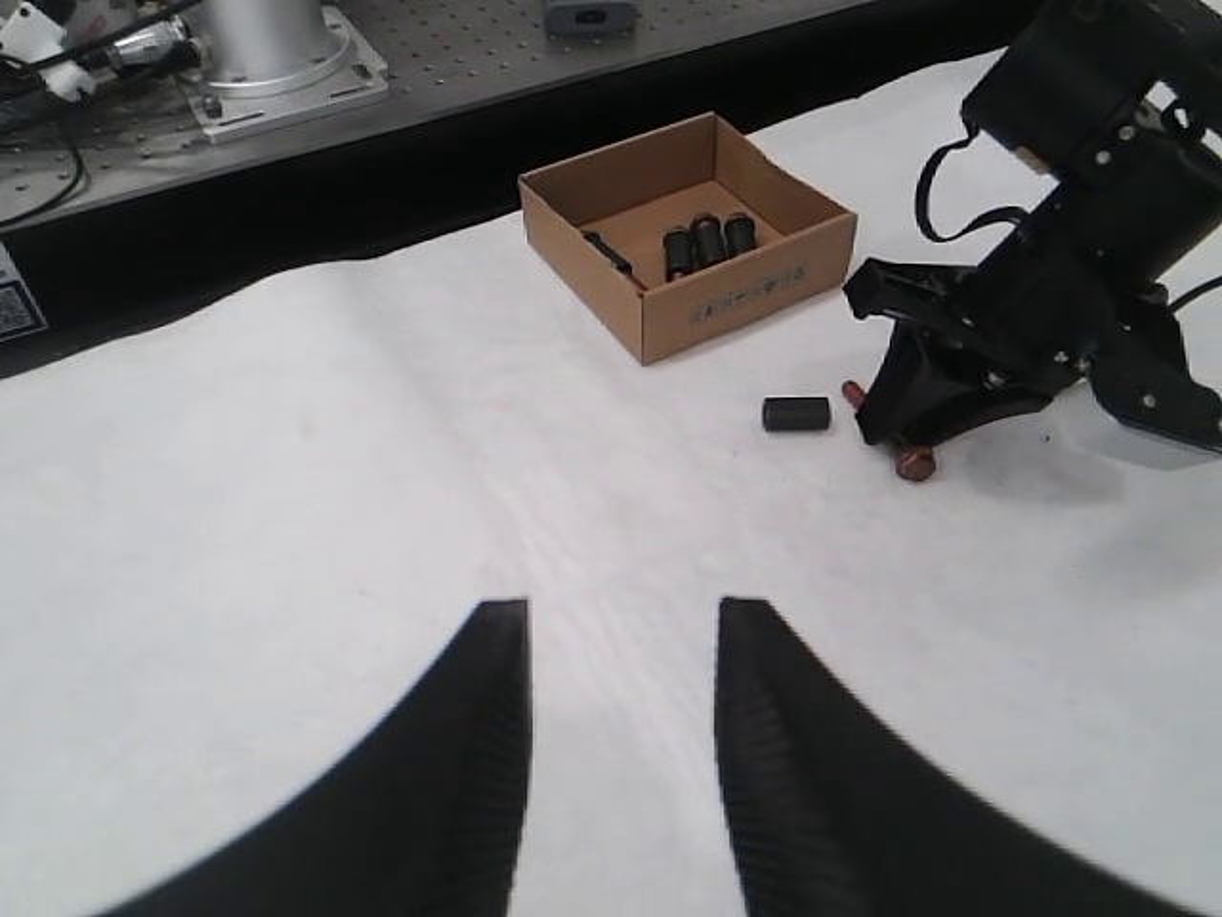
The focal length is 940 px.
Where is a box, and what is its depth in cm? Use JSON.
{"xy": [642, 186], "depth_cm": 62.3}
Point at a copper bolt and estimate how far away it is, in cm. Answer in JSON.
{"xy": [913, 459], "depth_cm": 45.6}
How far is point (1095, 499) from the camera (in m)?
0.452
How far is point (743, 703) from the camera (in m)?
0.099
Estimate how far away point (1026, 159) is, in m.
0.355
